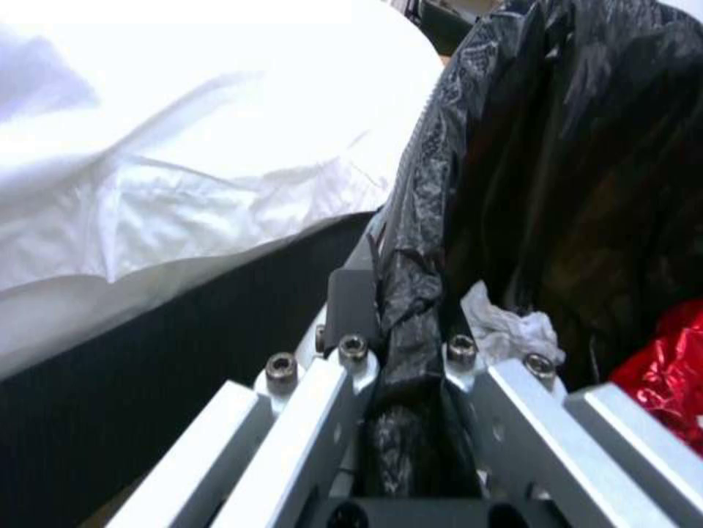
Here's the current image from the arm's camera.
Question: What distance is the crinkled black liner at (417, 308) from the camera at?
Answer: 10.3 cm.

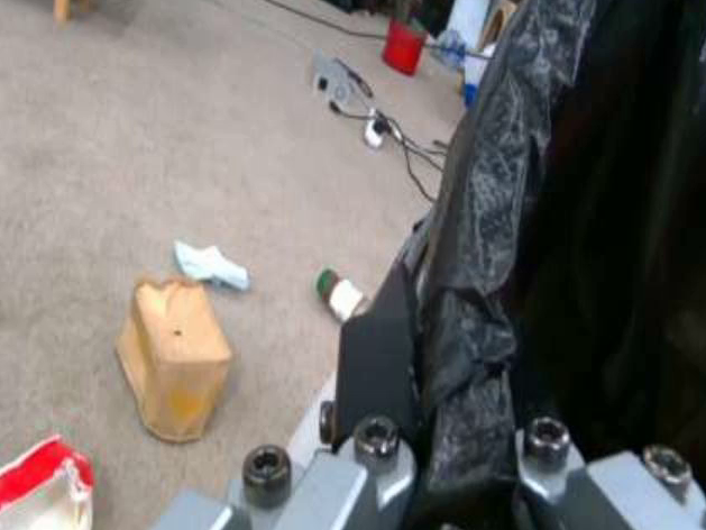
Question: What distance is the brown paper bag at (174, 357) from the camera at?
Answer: 64.6 cm.

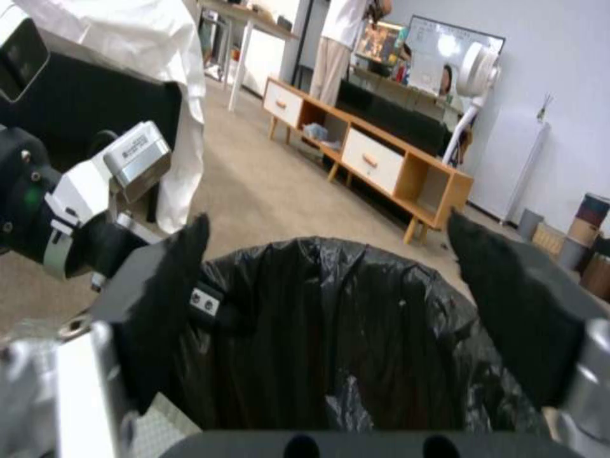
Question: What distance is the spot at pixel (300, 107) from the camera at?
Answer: 246.0 cm.

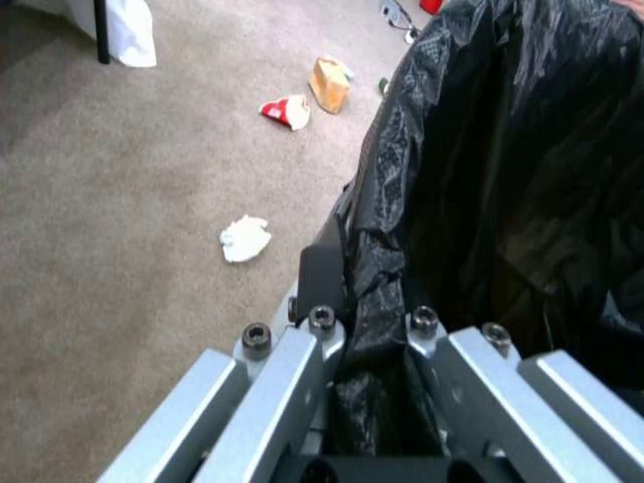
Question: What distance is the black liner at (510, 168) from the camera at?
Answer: 17.4 cm.

